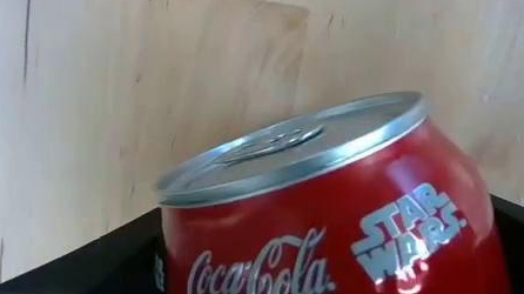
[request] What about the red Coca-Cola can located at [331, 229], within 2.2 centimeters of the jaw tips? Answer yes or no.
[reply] No
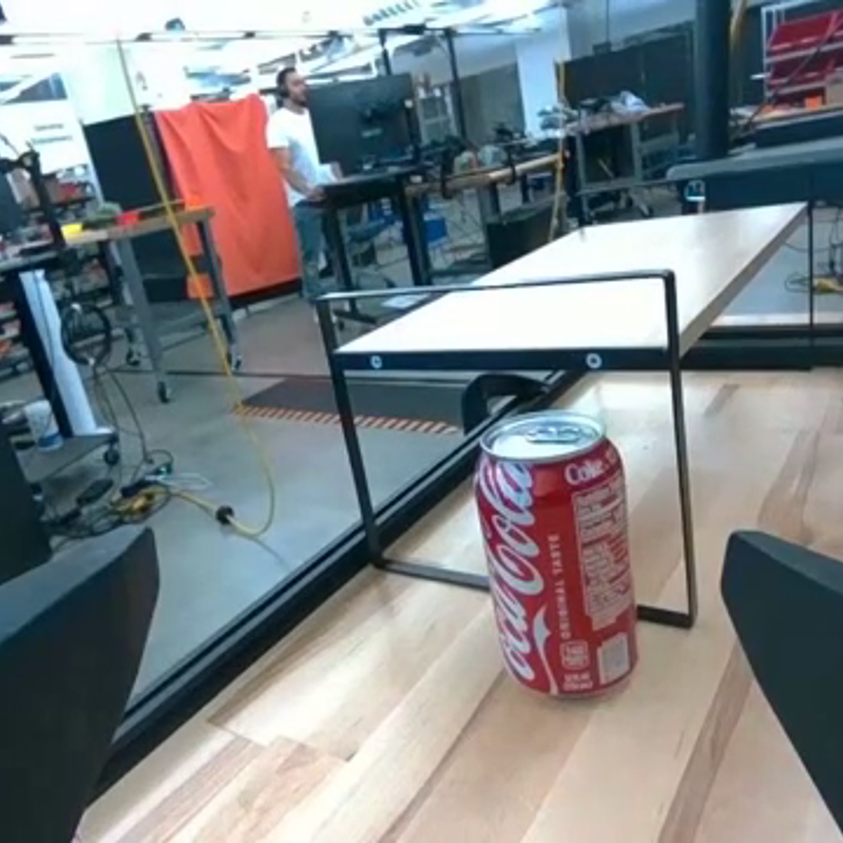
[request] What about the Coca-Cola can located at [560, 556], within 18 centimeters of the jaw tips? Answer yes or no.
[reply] No
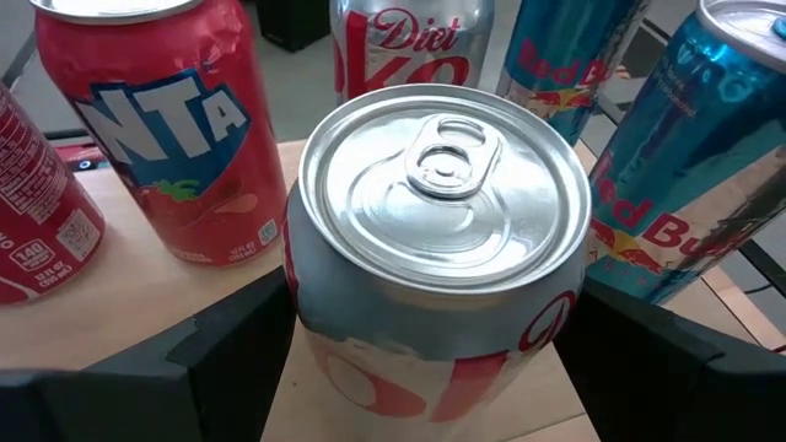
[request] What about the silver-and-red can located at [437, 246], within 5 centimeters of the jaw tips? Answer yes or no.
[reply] Yes
